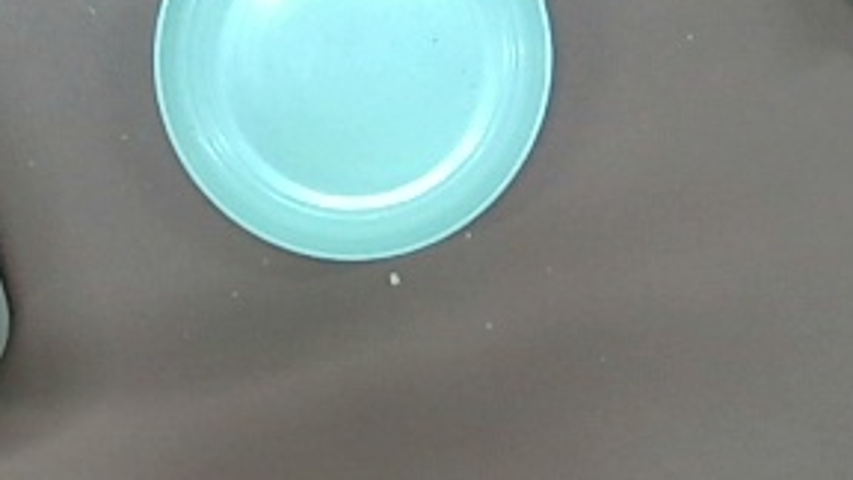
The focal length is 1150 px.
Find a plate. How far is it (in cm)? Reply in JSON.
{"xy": [356, 22], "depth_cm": 58.5}
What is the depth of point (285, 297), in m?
0.624
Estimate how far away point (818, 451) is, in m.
0.643
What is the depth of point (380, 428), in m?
0.640
